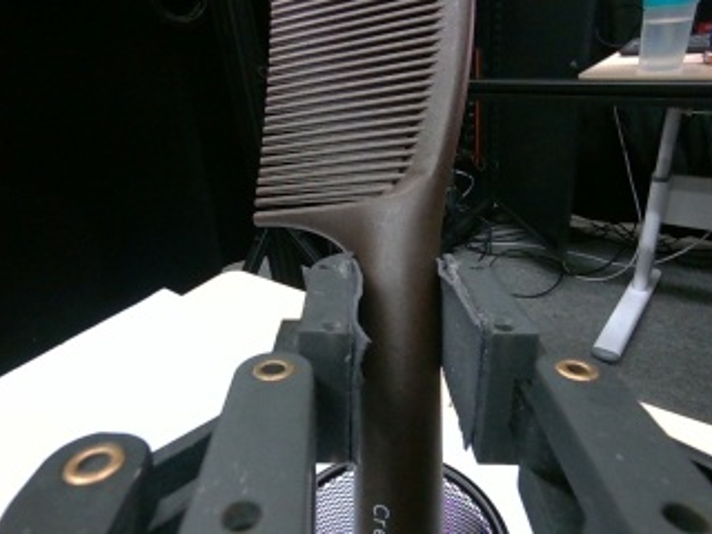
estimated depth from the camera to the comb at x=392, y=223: 8.7 centimetres
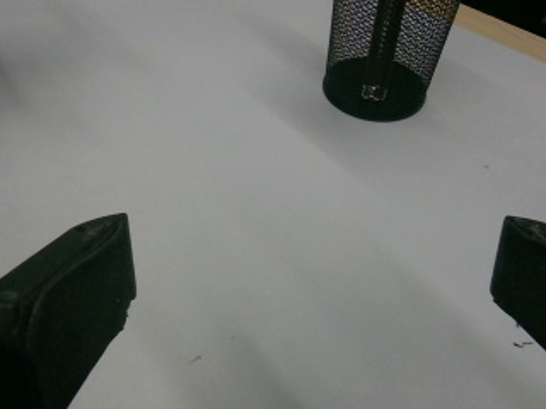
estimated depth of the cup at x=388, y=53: 23.7 centimetres
